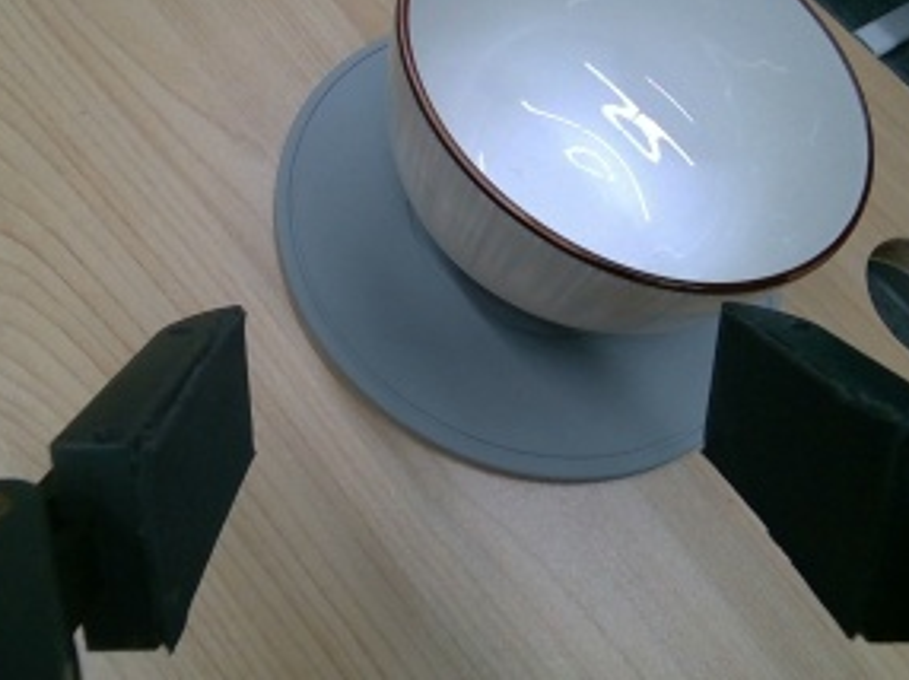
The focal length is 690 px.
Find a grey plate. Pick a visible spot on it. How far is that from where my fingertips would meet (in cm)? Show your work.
Where the fingertips would meet: at (476, 338), depth ≈ 11.2 cm
Grey plate: at (554, 401), depth ≈ 18.8 cm
Ahead = object depth − fingertip depth = 18.8 − 11.2 = 7.6 cm
Right of the fingertips ≈ 2.7 cm
Down from the fingertips ≈ 2.2 cm
Distance = √(ahead² + right² + down²) = √(7.6² + 2.7² + 2.2²) = 8.4 cm
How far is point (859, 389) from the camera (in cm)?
7.3
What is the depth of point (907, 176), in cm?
26.8
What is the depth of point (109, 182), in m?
0.191
